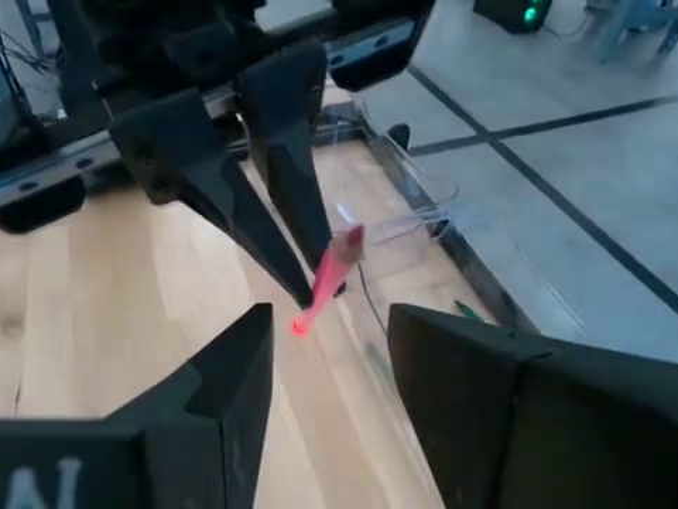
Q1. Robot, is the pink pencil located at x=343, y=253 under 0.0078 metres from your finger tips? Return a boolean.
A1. false

